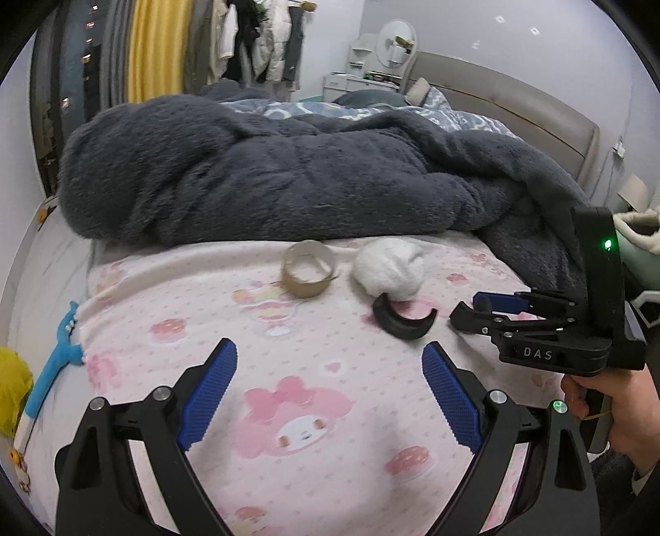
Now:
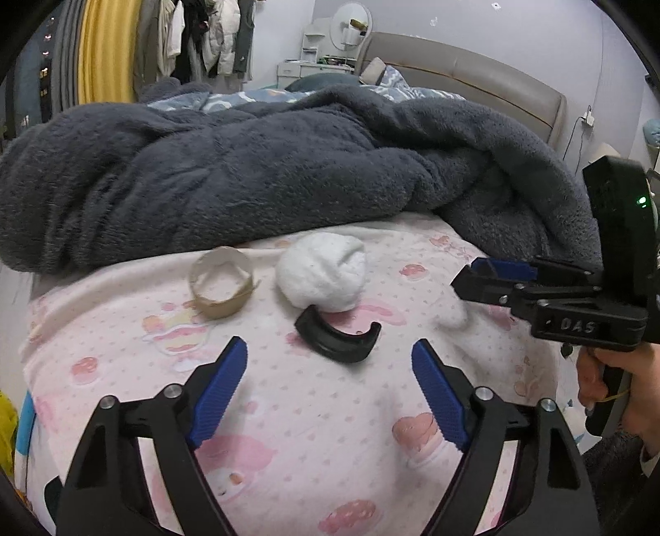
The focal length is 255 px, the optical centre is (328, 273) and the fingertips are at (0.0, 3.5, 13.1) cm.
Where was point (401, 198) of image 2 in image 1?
[449, 218]
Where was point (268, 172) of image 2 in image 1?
[348, 184]
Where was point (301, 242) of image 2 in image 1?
[375, 244]
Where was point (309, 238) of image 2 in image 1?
[382, 241]
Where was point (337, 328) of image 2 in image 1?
[400, 314]
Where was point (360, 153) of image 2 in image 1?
[419, 176]
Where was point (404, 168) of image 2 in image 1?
[453, 192]
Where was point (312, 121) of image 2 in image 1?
[379, 142]
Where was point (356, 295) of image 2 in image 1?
[417, 289]
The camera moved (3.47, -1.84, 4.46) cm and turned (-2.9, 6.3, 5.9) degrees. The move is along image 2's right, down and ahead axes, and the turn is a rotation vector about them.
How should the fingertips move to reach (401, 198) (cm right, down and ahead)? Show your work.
Match in image 1: (449, 218)
Lens distortion: too large to triangulate
Depth ≈ 26.2 cm
Right of the camera ≈ 8.0 cm
Down from the camera ≈ -8.2 cm
From the fingertips = (right, down, depth) − fingertips = (8.0, -8.2, 26.2) − (0.0, 3.5, 13.1) = (8.0, -11.7, 13.1) cm
Between the fingers? no
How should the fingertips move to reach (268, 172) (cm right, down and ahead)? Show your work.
Match in image 1: (348, 184)
Lens distortion: too large to triangulate
Depth ≈ 20.3 cm
Right of the camera ≈ -5.2 cm
Down from the camera ≈ -8.7 cm
From the fingertips = (right, down, depth) − fingertips = (-5.2, -8.7, 20.3) − (0.0, 3.5, 13.1) = (-5.2, -12.2, 7.2) cm
Between the fingers? no
